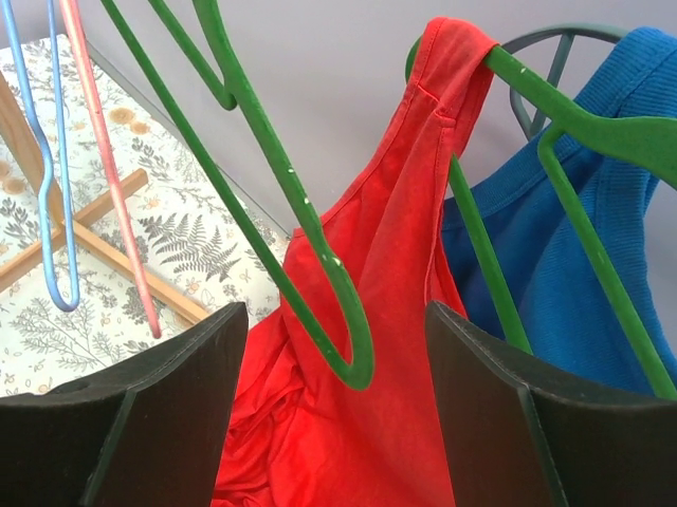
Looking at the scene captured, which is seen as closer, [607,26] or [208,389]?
[208,389]

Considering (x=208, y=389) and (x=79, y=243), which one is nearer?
(x=208, y=389)

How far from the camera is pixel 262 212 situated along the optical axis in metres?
0.664

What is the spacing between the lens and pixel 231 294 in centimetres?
57.7

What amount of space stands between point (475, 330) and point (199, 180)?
628mm

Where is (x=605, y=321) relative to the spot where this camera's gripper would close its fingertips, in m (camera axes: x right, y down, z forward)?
(0.128, 0.011, 0.045)

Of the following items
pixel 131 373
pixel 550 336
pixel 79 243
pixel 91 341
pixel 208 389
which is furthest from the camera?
pixel 79 243

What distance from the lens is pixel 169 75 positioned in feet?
2.135

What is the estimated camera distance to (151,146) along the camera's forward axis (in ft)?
2.224

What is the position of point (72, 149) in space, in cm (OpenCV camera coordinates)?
(-41.3, -16.9, 63.7)

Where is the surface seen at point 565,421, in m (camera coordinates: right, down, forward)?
(0.031, 0.023, 0.057)

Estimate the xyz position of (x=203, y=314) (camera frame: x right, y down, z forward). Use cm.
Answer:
(-16.6, 6.9, 50.9)

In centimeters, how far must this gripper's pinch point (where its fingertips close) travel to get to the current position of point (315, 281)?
28.0

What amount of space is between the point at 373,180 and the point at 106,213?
442mm

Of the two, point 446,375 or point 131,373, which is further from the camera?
point 446,375

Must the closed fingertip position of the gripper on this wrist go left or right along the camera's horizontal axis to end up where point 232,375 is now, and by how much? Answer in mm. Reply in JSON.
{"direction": "left", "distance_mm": 32}

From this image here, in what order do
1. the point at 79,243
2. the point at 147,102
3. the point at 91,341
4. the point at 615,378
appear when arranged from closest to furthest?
the point at 615,378 → the point at 91,341 → the point at 79,243 → the point at 147,102

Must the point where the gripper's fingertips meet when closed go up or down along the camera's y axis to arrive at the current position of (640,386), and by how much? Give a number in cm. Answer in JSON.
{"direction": "down", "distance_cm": 3.7}

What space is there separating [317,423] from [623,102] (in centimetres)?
41.0

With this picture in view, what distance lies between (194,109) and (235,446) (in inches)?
19.81

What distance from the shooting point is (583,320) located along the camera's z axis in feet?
0.677

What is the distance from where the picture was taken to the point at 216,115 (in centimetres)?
62.3

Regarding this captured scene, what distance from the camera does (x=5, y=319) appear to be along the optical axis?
19.30 inches

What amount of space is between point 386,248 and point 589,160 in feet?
0.528

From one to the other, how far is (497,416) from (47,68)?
89.8 cm

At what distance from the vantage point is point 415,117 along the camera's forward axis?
29.1 centimetres

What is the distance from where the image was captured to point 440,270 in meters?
0.303
